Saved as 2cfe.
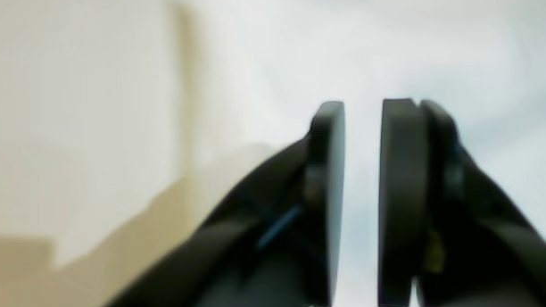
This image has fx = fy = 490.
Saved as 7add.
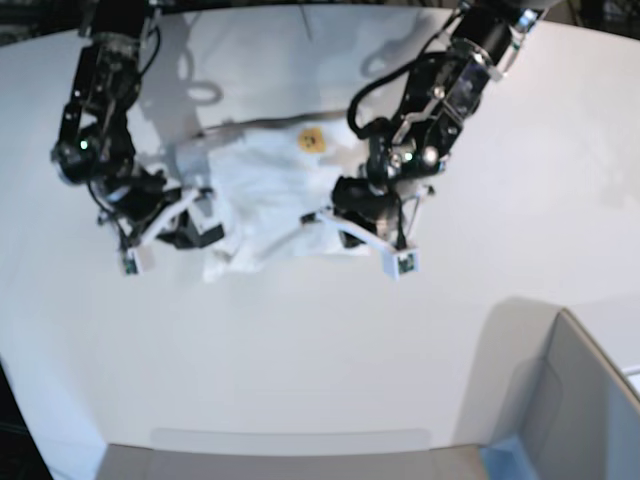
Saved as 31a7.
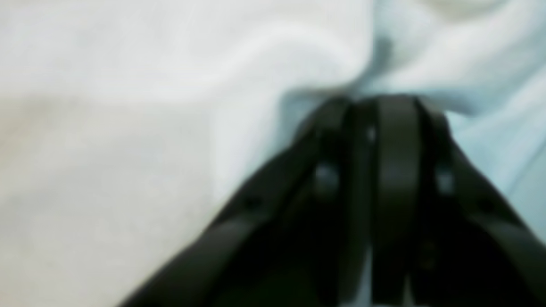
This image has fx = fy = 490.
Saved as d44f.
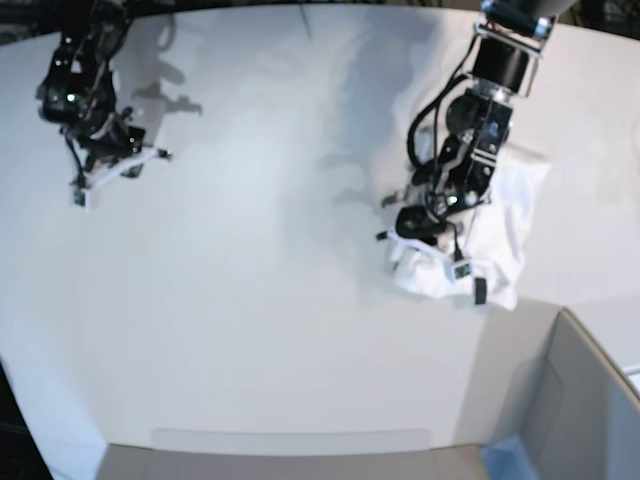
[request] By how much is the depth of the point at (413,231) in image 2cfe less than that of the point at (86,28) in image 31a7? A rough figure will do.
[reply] 50 mm
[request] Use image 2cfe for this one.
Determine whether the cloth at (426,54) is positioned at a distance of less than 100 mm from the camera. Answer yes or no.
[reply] no
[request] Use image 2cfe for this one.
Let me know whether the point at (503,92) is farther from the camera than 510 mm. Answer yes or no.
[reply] no
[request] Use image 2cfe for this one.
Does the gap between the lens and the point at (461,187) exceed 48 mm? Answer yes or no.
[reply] yes
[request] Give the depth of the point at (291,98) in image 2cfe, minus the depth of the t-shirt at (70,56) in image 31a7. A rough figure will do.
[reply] 72 mm
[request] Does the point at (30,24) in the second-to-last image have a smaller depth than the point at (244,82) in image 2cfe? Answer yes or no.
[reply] yes
